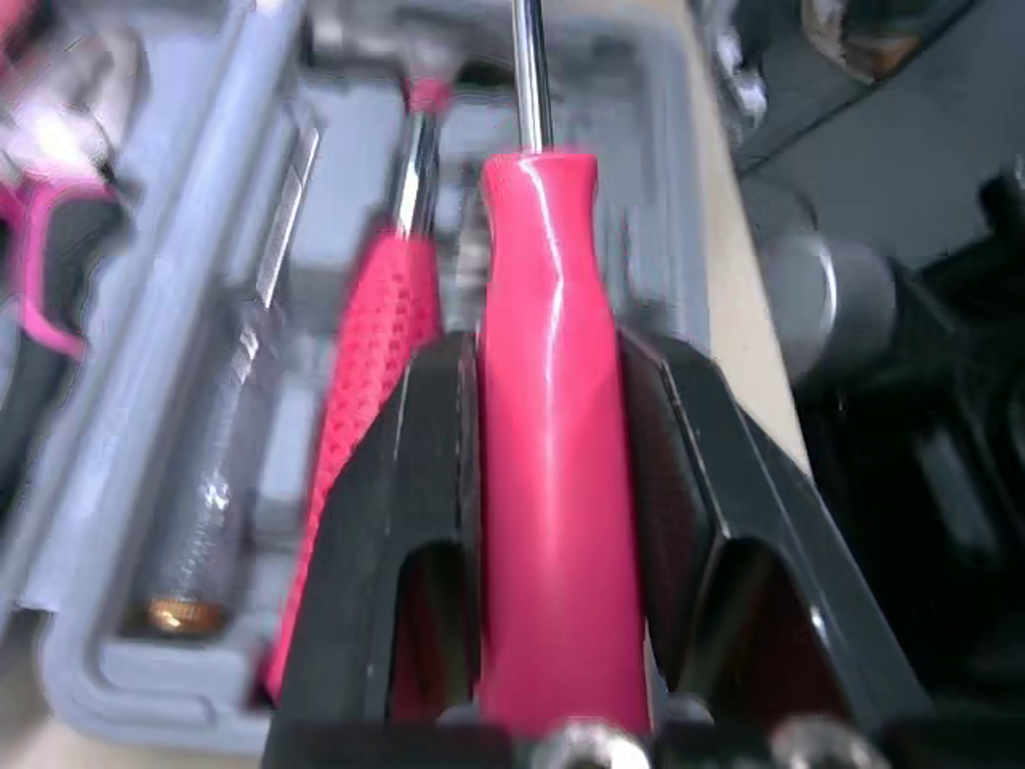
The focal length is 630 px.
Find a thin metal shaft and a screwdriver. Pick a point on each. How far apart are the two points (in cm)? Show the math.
Thin metal shaft: pixel (529, 28), depth: about 11.4 cm
Screwdriver: pixel (564, 624), depth: about 7.0 cm
Offset across the image: about 9.2 cm
Depth offset = 11.4 - 7.0 = 4.4 cm
Straight-line distance = sqrt(offset across the image^2 + depth offset^2) = sqrt(9.2^2 + 4.4^2) = 10.2 cm
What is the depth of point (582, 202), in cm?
9.6
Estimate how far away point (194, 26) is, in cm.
18.6
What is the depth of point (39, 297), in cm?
13.2
